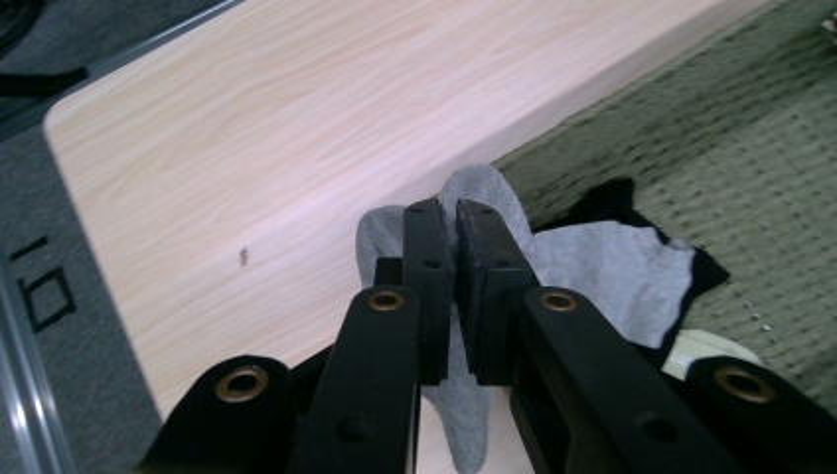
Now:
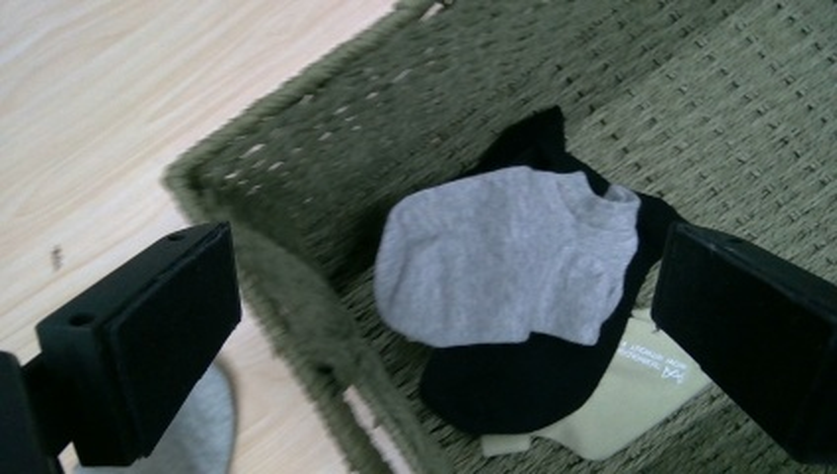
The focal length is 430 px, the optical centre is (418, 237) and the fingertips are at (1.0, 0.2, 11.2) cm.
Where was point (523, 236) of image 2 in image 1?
[612, 268]
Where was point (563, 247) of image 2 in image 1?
[638, 279]
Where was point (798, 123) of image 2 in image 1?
[807, 203]
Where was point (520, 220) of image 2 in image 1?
[610, 257]
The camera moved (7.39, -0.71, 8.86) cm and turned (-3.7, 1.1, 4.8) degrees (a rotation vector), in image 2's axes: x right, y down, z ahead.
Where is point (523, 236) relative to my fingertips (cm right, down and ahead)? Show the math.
Same point in image 1: (612, 268)
Lens distortion: small
Corrected for the turn = (612, 268) rotated by (3.7, -1.1, -4.8) degrees = (603, 224)
Parallax in x = 603 - 523 = 80 px
Pixels from centre = 603 - 418 = 185 px
Depth = (focal length * move right - pixels from centre * move ahead) / parallax = (430 * 7.39 - 185 * 8.86) / 80 = (3177.7 - 1639.1) / 80 = 1538.6 / 80 = 19.2 cm
Right of the camera = (x - centre x) * depth / focal length = (523 - 418) * 19.2 / 430 = 4.7 cm
Down from the camera = (y - centre y) * depth / focal length = (236 - 237) * 19.2 / 430 = 0.0 cm
Offset = (right, down, depth) - fingertips = (4.7, 0.0, 19.2) - (1.0, 0.2, 11.2) = (3.7, -0.2, 8.0) cm
Between the fingers? no
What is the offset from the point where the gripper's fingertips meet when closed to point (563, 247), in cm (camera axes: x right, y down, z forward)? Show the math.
Same point in image 1: (638, 279)
Lens distortion: small
Corrected for the turn = (638, 279) rotated by (3.7, -1.1, -4.8) degrees = (629, 233)
Parallax in x = 629 - 563 = 66 px
Pixels from centre = 629 - 418 = 211 px
Depth = (focal length * move right - pixels from centre * move ahead) / parallax = (430 * 7.39 - 211 * 8.86) / 66 = (3177.7 - 1869.46) / 66 = 1308.24 / 66 = 19.8 cm
Right of the camera = (x - centre x) * depth / focal length = (563 - 418) * 19.8 / 430 = 6.7 cm
Down from the camera = (y - centre y) * depth / focal length = (247 - 237) * 19.8 / 430 = 0.5 cm
Offset = (right, down, depth) - fingertips = (6.7, 0.5, 19.8) - (1.0, 0.2, 11.2) = (5.7, 0.3, 8.6) cm
Between the fingers? no
